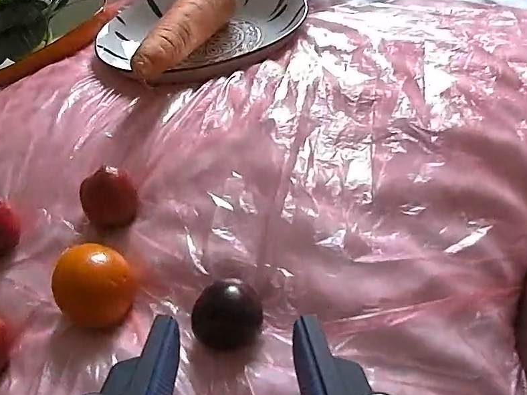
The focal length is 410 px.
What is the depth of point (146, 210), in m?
0.208
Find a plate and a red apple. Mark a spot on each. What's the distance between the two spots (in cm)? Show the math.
Plate: at (271, 10), depth ≈ 36.2 cm
Red apple: at (107, 194), depth ≈ 19.9 cm
Offset in the image plane ≈ 21.4 cm
Depth offset = 36.2 − 19.9 = 16.3 cm
Total distance = √(offset in the image plane² + depth offset²) = √(21.4² + 16.3²) = 26.9 cm
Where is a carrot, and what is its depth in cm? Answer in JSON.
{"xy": [207, 4], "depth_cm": 31.4}
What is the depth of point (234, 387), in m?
0.143
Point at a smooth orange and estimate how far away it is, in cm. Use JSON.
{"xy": [92, 282], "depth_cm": 16.5}
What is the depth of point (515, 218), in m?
0.169
